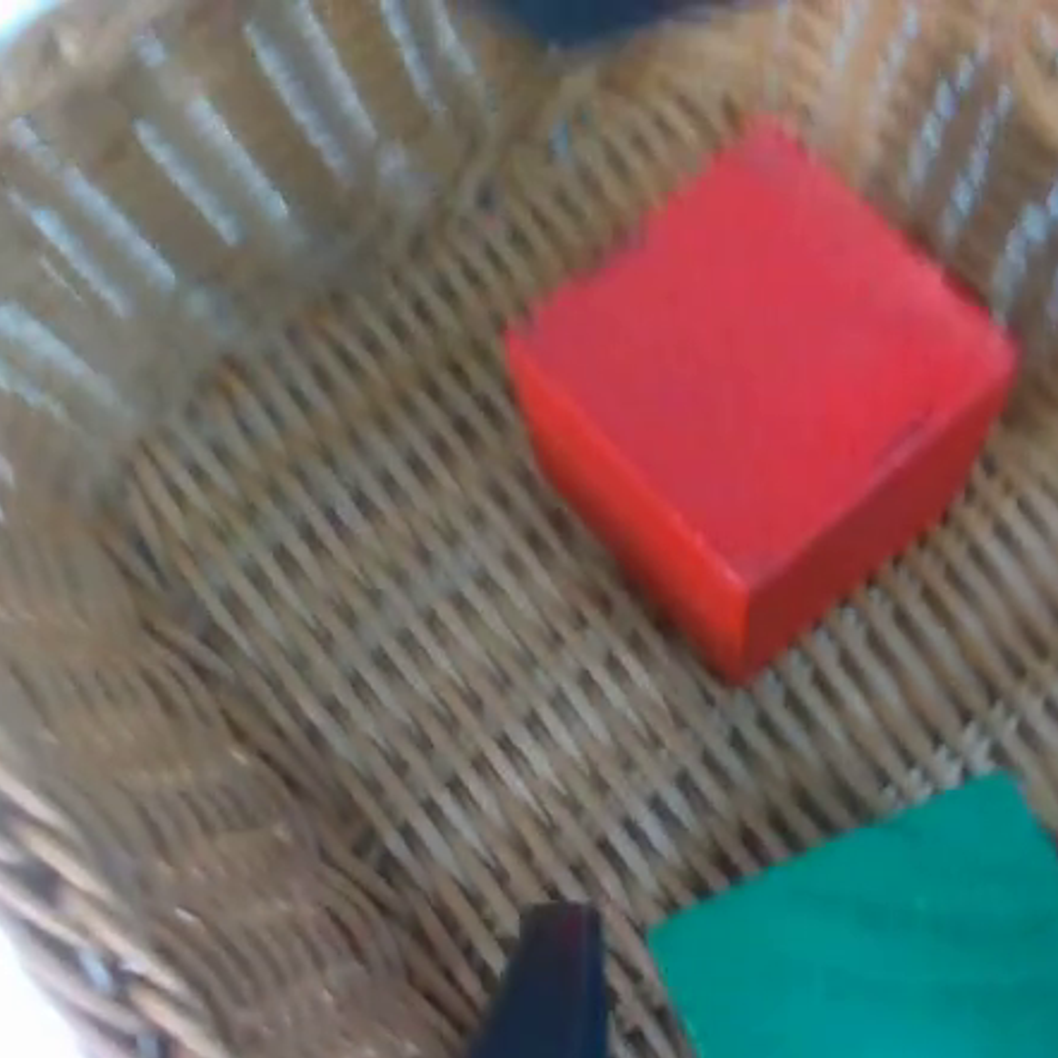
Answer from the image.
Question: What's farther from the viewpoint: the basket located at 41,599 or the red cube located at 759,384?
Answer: basket

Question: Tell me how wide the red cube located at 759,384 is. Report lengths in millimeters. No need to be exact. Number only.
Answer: 65

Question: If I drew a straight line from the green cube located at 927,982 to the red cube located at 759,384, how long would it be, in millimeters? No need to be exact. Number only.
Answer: 78

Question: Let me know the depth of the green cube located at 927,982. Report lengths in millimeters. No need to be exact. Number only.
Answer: 173

